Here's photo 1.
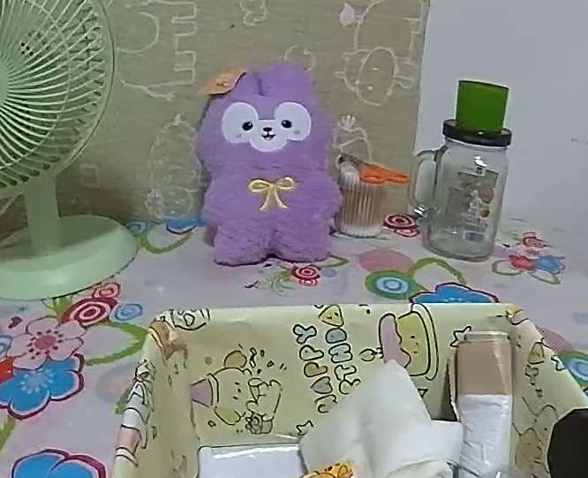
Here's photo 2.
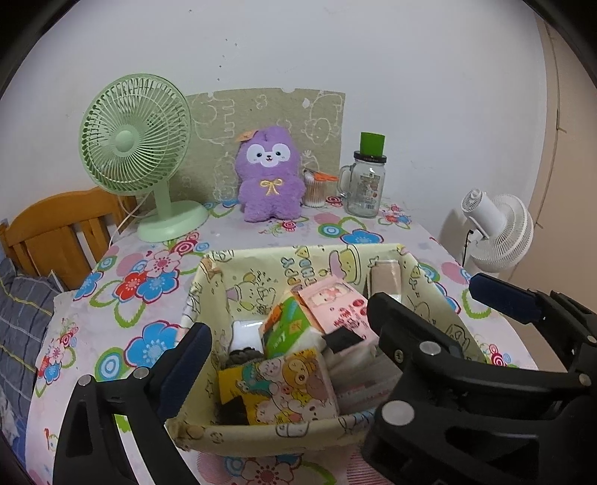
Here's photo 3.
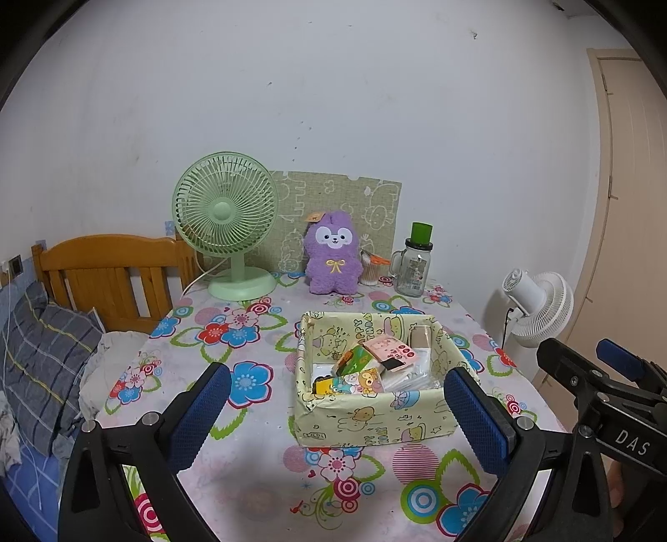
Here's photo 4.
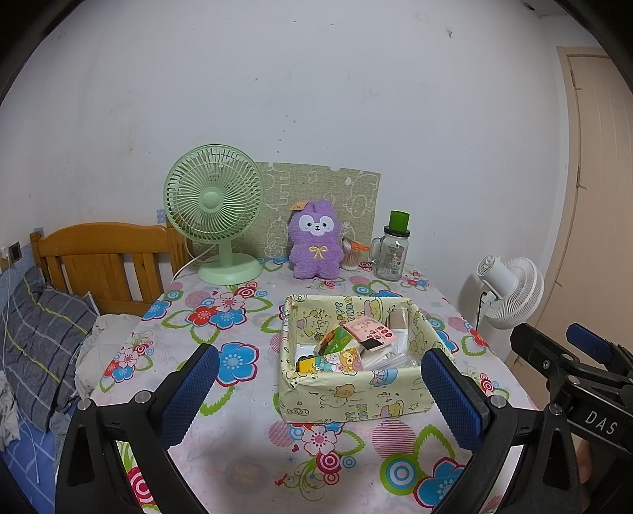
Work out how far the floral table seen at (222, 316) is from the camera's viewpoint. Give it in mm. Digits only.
437
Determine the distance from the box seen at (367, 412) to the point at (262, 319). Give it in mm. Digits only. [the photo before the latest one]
330
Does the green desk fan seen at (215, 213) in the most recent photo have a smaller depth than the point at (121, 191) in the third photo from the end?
nope
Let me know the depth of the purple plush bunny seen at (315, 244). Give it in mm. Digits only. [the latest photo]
598
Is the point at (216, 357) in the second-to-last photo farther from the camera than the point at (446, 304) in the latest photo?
nope
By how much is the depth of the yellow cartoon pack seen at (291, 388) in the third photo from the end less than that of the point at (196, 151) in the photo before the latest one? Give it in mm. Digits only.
423
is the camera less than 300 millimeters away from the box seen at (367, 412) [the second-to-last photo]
yep
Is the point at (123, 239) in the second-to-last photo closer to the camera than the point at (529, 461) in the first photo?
nope
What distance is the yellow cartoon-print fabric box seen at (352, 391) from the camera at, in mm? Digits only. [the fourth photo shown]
220
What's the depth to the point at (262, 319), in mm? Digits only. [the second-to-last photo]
491
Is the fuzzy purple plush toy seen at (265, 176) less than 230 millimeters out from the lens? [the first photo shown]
nope
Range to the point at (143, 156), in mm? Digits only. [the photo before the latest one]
513
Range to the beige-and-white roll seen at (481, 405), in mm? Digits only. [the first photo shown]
252
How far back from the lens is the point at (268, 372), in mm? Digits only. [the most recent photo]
330
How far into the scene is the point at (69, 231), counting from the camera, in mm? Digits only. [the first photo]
561
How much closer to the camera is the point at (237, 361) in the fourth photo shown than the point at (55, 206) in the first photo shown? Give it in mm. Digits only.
177
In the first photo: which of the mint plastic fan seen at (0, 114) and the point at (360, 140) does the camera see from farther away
point at (360, 140)
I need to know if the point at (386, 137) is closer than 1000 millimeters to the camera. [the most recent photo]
yep
